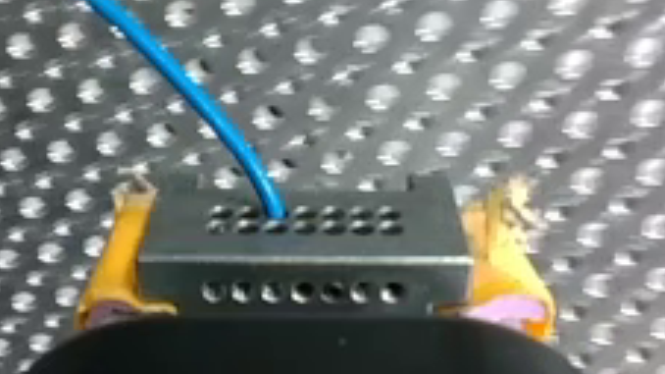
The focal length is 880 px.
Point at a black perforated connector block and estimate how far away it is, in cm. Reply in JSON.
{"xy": [366, 254], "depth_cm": 10.8}
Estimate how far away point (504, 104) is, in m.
0.28
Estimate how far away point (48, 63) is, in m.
0.31
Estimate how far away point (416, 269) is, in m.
0.11
